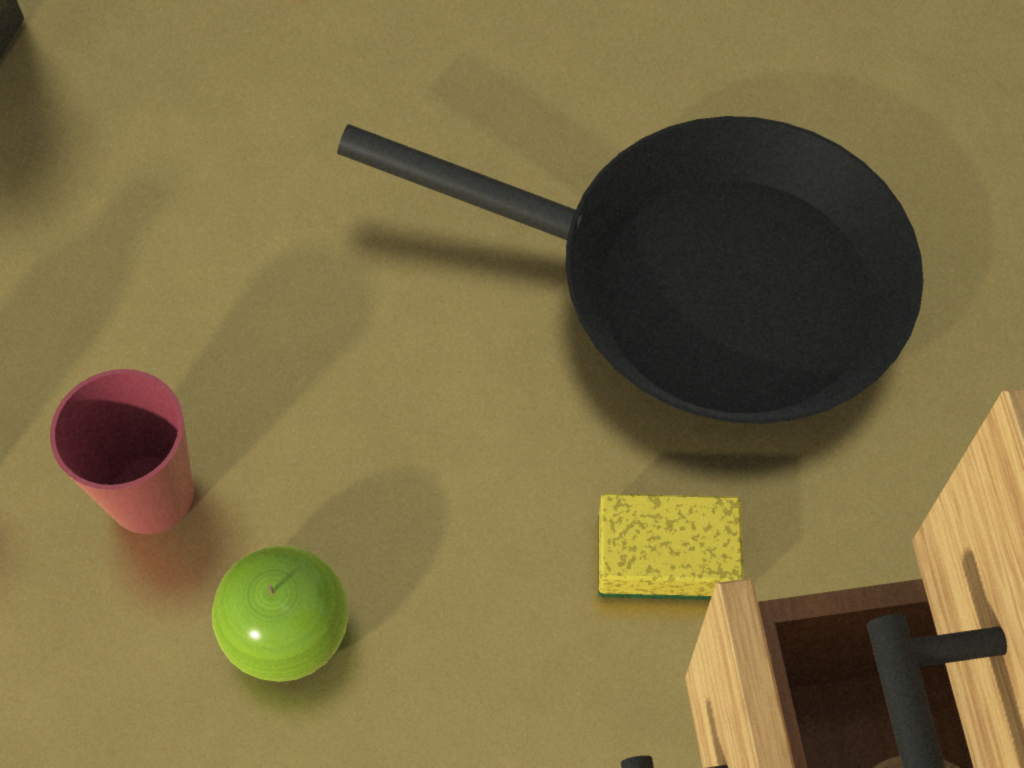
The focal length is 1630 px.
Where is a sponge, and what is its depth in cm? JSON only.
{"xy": [668, 545], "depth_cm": 101.1}
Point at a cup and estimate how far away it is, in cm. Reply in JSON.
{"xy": [126, 447], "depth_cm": 105.6}
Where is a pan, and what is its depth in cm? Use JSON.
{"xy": [720, 262], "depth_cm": 113.9}
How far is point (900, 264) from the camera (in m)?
1.106
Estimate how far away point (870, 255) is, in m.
1.132
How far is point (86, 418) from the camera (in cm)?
100.8
